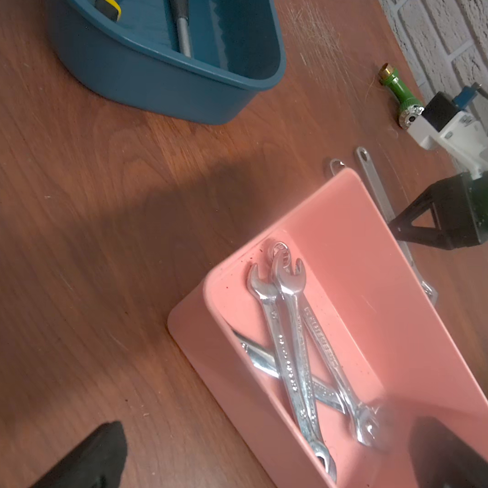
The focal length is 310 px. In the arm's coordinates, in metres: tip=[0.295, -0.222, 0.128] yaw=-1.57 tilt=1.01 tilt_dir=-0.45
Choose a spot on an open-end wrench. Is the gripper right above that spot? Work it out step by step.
Open-end wrench: at (264, 290)
Where the gripper would land: (162, 405)
Gap right in the image ≈ 0.068 m
Gap up in the image ≈ 0.076 m
Image right, in the arm's axes = (cos(yaw), sin(yaw)) = (cos(-1.57), sin(-1.57)) = (0.001, -1.000)
Image up, in the arm's axes = (-sin(yaw), cos(yaw)) = (1.000, 0.001)
Move = gap right × image right + gap up × image up = 0.068 × (0.001, -1.000) + 0.076 × (1.000, 0.001) = (0.076, -0.068) m
New position = tip + move = (0.295, -0.222) + (0.076, -0.068) = (0.371, -0.290) m
Length of the move = √(0.076² + (-0.068)²) = 0.102 m
Lined up (within 0.02 m)? 0.102 ≥ 0.02, so no
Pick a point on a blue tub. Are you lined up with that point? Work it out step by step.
Blue tub: at (124, 58)
Where the gripper would land: (162, 405)
Gap right in the image ≈ -0.062 m
Gap up in the image ≈ 0.178 m
Image right, in the arm's axes = (cos(yaw), sin(yaw)) = (cos(-1.57), sin(-1.57)) = (0.001, -1.000)
Image up, in the arm's axes = (-sin(yaw), cos(yaw)) = (1.000, 0.001)
Move = gap right × image right + gap up × image up = -0.062 × (0.001, -1.000) + 0.178 × (1.000, 0.001) = (0.178, 0.062) m
New position = tip + move = (0.295, -0.222) + (0.178, 0.062) = (0.473, -0.160) m
Length of the move = √(0.178² + 0.062²) = 0.188 m
Lined up (within 0.02 m)? 0.188 ≥ 0.02, so no
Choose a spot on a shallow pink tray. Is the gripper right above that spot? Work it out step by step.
Shallow pink tray: at (403, 364)
Where the gripper would land: (162, 405)
Gap right in the image ≈ 0.203 m
Gap up in the image ≈ 0.027 m
Image right, in the arm's axes = (cos(yaw), sin(yaw)) = (cos(-1.57), sin(-1.57)) = (0.001, -1.000)
Image up, in the arm's axes = (-sin(yaw), cos(yaw)) = (1.000, 0.001)
Move = gap right × image right + gap up × image up = 0.203 × (0.001, -1.000) + 0.027 × (1.000, 0.001) = (0.027, -0.203) m
New position = tip + move = (0.295, -0.222) + (0.027, -0.203) = (0.322, -0.425) m
Length of the move = √(0.027² + (-0.203)²) = 0.205 m
Lined up (within 0.02 m)? 0.205 ≥ 0.02, so no
